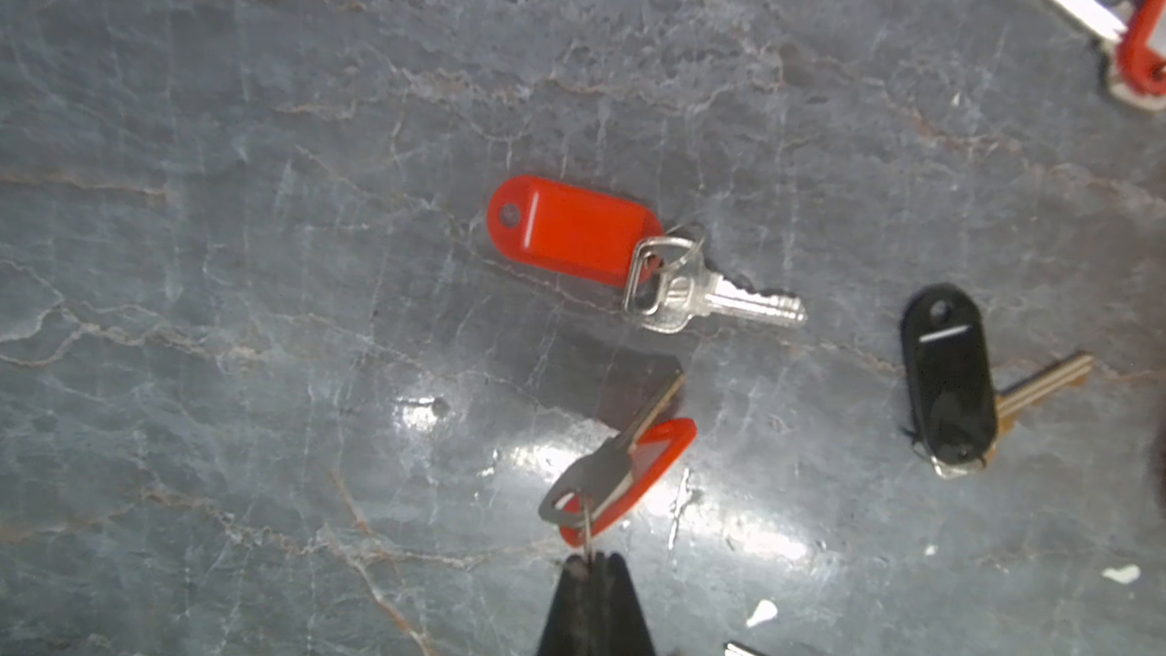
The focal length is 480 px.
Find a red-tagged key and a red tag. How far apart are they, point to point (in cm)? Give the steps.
Red-tagged key: pixel (563, 228), depth ≈ 13.0 cm
Red tag: pixel (664, 442), depth ≈ 14.2 cm
Offset across the image ≈ 6.4 cm
Depth offset = 14.2 - 13.0 = 1.2 cm
Straight-line distance = √(offset across the image² + depth offset²) = √(6.4² + 1.2²) = 6.5 cm
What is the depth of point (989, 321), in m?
0.140
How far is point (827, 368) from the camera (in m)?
0.141
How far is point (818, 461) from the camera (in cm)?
14.6
